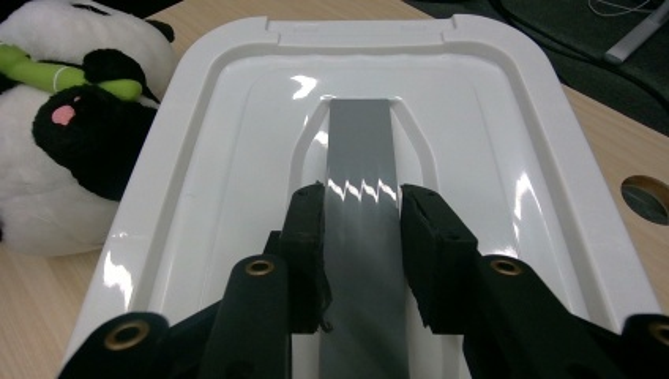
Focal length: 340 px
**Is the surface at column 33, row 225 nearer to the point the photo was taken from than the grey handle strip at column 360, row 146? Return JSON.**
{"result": false}

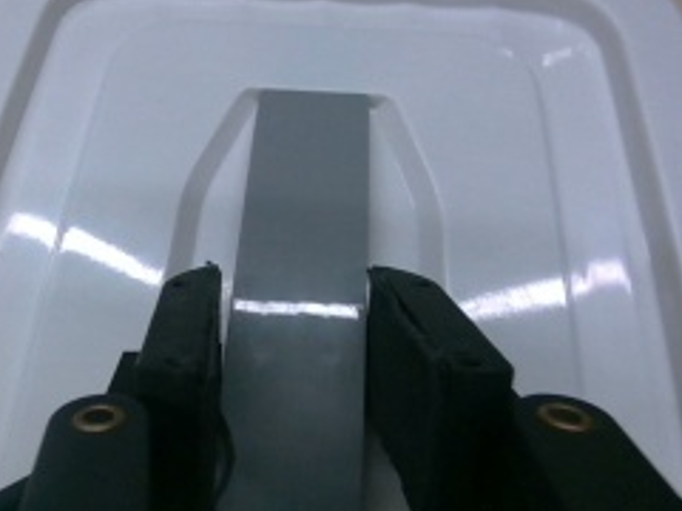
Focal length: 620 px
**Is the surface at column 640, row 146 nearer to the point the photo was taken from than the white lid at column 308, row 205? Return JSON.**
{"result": false}

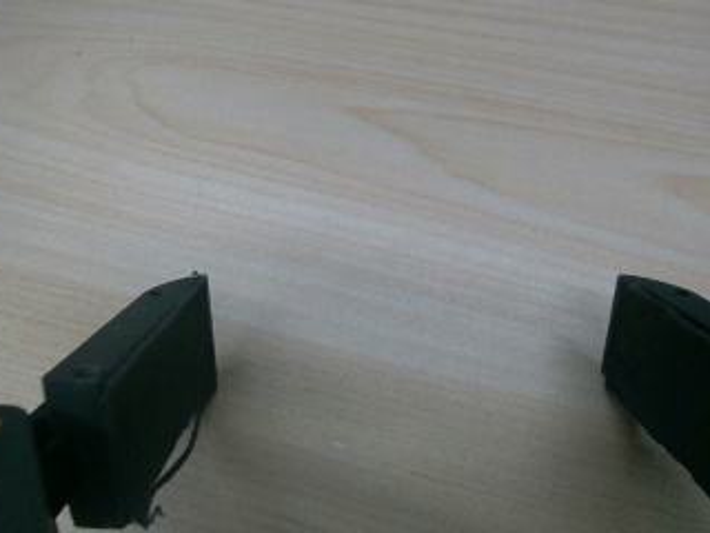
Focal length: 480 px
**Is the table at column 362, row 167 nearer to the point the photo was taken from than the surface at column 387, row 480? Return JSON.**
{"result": false}

